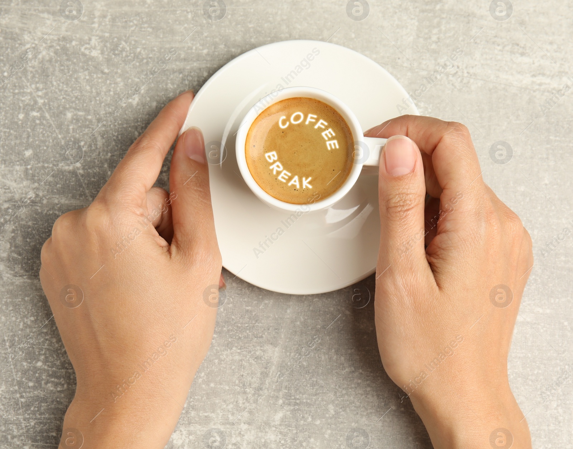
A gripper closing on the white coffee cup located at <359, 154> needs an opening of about 6.6 centimeters.
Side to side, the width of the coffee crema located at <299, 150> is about 5.2 centimeters.
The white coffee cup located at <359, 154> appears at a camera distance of 24.2 centimeters.
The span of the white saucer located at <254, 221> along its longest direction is 12.8 centimeters.
